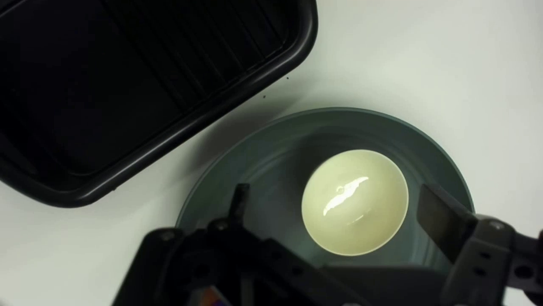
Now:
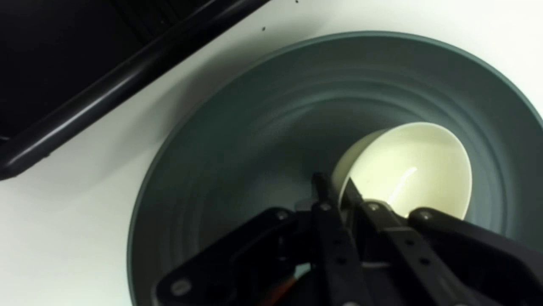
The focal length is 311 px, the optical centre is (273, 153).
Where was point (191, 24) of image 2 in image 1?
[216, 103]
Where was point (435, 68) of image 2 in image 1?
[379, 130]
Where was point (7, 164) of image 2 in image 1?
[85, 195]
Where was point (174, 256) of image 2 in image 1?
hidden
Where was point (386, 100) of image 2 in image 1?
[349, 148]
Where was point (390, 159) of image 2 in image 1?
[351, 191]
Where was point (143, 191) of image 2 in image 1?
[180, 215]
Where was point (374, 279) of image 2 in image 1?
on the gripper
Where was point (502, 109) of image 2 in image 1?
[427, 157]
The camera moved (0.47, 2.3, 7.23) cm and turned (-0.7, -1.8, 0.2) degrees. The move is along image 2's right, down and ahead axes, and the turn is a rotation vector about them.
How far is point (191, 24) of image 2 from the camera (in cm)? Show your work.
Match in image 1: (216, 103)
Lens distortion: small
With the camera's turn undone = (216, 103) rotated by (0.7, 1.8, -0.2) degrees = (226, 100)
Disparity in y = 100 − 24 = 76 px
Pixels from centre = 100 − 153 = -53 px
Depth = (focal length × move down − pixels from centre × move ahead) ÷ disparity = (311 × 2.3 − (-53) × 7.23) ÷ 76 = (715.3 − (-383.19)) ÷ 76 = 1098.49 ÷ 76 = 14.5 cm
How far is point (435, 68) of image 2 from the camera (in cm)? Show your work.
Match in image 1: (379, 130)
Lens distortion: small
With the camera's turn undone = (379, 130) rotated by (0.7, 1.8, -0.2) degrees = (390, 126)
Disparity in y = 126 − 68 = 58 px
Pixels from centre = 126 − 153 = -27 px
Depth = (focal length × move down − pixels from centre × move ahead) ÷ disparity = (311 × 2.3 − (-27) × 7.23) ÷ 58 = (715.3 − (-195.21)) ÷ 58 = 910.51 ÷ 58 = 15.7 cm
